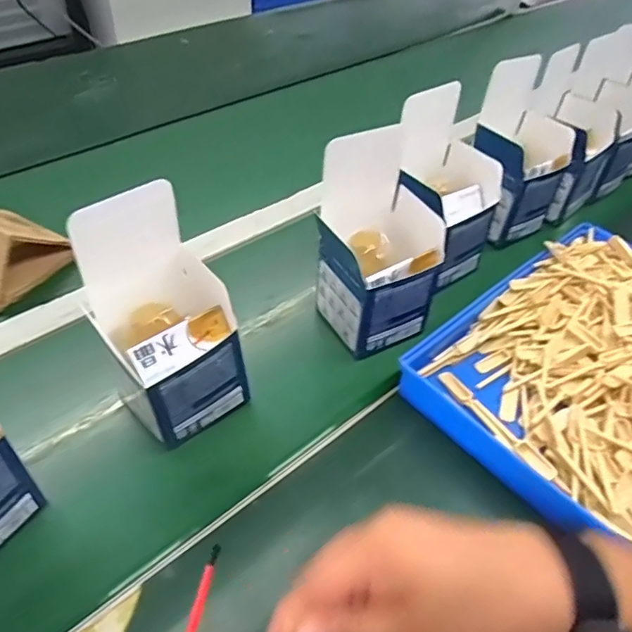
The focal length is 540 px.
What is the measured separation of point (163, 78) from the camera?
1029 millimetres

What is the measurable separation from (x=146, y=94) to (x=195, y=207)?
0.981 ft

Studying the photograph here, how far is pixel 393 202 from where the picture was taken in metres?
0.506

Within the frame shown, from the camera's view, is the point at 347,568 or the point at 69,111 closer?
the point at 347,568

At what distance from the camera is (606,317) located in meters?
0.498

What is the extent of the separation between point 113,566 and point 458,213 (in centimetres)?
45.2

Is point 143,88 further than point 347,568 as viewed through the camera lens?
Yes

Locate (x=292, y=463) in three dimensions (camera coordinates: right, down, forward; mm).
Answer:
(-19, 122, 447)

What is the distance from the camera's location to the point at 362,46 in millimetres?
1128

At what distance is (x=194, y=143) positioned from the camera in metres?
0.848

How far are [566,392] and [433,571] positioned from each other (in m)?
0.261

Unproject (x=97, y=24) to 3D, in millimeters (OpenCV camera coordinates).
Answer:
(-779, -1040, 1932)

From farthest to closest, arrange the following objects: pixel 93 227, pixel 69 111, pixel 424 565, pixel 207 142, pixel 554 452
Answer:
pixel 69 111, pixel 207 142, pixel 554 452, pixel 93 227, pixel 424 565

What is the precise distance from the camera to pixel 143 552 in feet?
1.534

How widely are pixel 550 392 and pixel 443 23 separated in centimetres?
109.7

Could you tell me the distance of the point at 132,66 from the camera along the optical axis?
101.7cm

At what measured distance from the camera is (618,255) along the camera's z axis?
556mm

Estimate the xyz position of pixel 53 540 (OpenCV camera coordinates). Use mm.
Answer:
(-206, 176, 424)

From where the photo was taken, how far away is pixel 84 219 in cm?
36.3

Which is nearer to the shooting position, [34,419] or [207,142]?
[34,419]

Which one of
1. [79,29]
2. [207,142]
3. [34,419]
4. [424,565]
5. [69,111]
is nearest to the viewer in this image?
[424,565]

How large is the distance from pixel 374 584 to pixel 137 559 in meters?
0.289

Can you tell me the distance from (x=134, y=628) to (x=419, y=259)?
0.345 m
